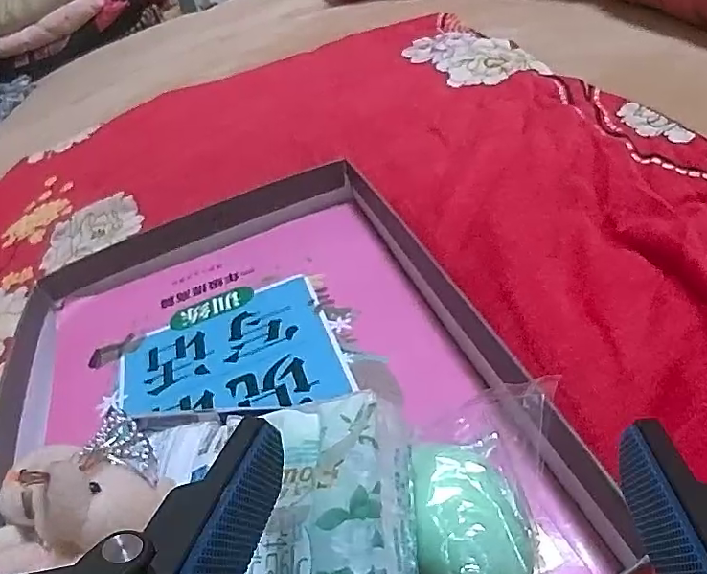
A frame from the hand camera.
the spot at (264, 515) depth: 0.11 meters
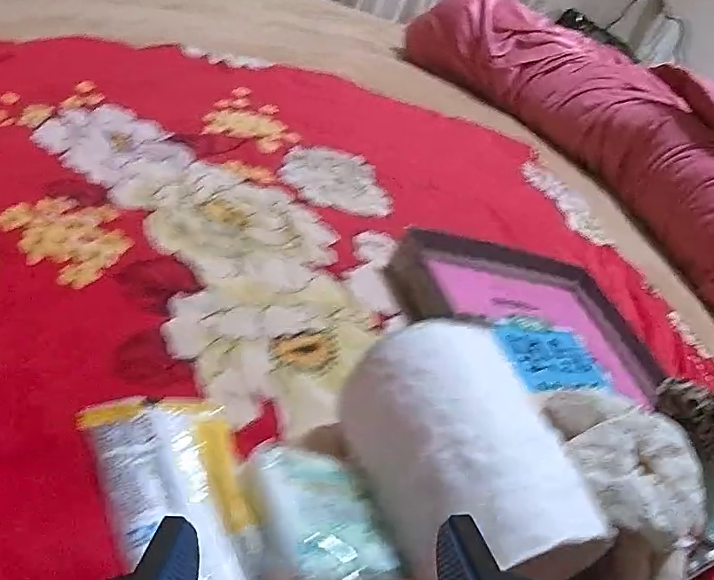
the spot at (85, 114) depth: 0.46 meters
